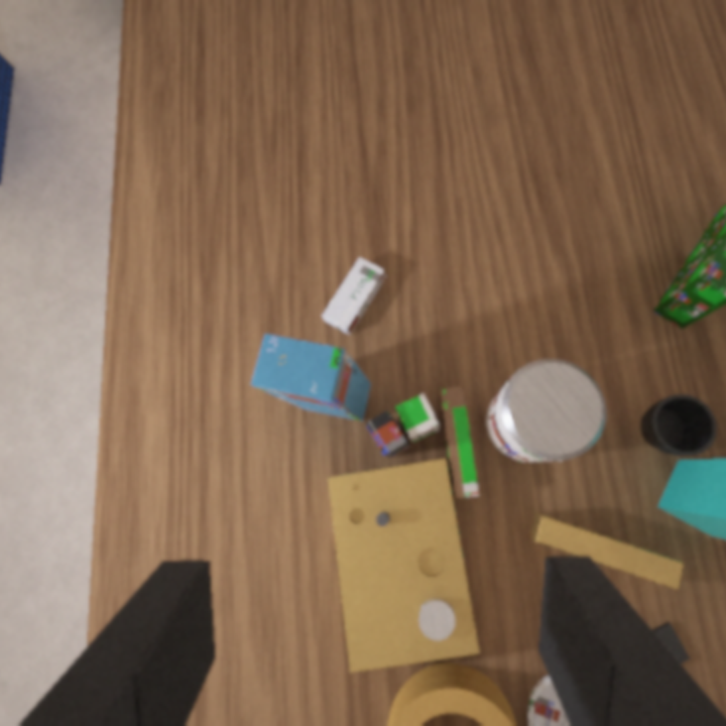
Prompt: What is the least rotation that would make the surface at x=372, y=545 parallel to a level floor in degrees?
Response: 0

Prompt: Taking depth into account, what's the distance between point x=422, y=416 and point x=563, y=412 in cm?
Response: 11

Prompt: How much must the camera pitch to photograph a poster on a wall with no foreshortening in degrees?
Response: 74

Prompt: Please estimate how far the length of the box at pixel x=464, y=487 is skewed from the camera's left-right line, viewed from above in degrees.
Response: 84

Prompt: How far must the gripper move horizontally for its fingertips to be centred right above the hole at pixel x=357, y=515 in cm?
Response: 6

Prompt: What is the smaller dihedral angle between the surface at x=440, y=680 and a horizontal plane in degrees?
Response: 89

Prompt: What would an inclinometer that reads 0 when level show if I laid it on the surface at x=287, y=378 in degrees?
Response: 1

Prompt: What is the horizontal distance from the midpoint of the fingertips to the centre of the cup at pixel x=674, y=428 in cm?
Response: 23

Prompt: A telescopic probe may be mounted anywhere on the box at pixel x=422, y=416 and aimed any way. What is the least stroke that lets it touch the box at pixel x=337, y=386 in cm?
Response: 3

